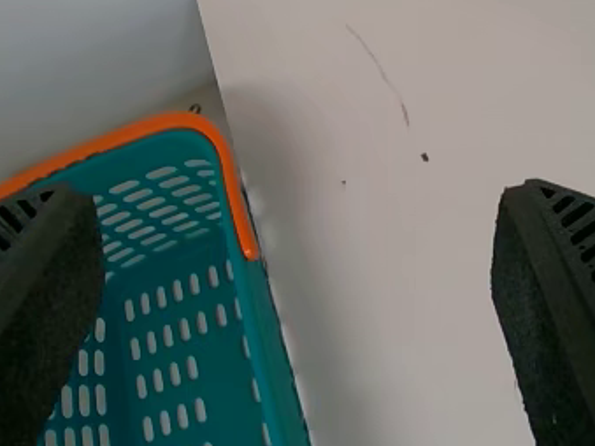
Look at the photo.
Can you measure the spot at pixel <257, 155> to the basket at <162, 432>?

11in

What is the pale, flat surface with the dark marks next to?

A teal basket with an orange rim

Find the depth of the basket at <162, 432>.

24in

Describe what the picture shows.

Two dark gripper fingers frame a view of a pale surface with a few dark marks on it, and to the left is a teal plastic basket with slotted sides and an orange rim.

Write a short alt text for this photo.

A teal slotted basket with an orange rim beside a pale surface, seen between two dark gripper fingers.

